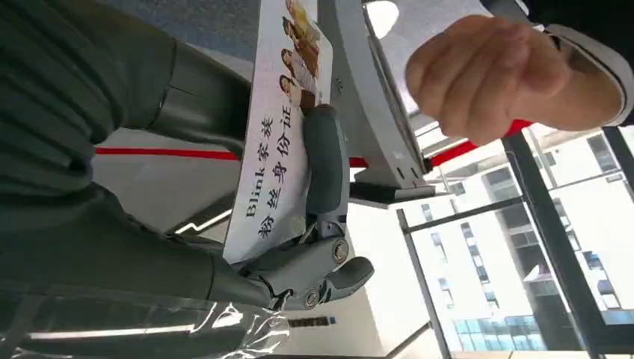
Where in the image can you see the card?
(280, 127)

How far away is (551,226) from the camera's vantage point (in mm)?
2860

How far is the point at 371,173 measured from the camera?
3.993ft

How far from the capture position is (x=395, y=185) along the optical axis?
1144mm

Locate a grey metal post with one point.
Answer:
(374, 112)

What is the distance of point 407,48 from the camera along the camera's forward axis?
2420mm

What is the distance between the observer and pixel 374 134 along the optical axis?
47.42 inches

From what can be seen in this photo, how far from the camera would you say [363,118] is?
1.235 m
